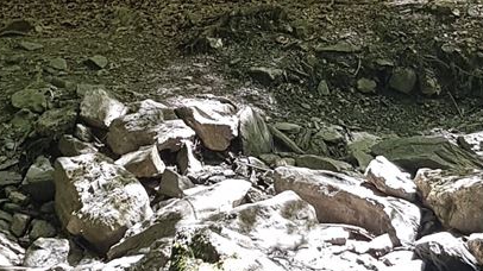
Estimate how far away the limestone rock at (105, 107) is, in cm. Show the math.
Edges: (84, 90), (121, 117)
True size: about 28.6 cm
Size in pixels = sqrt((121 - 84)^2 + (117 - 90)^2) = 46 px
Focal length: about 970 px
Depth = focal length * true size / size in pixels = 970 * 28.6 / 46 = 603.1 cm
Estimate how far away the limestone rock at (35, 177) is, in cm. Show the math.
Edges: (39, 157), (39, 203)
True size: about 26.0 cm
Size in pixels = 203 - 157 = 46 px
Depth = focal length * true size / size in pixels = 970 * 26.0 / 46 = 548.3 cm
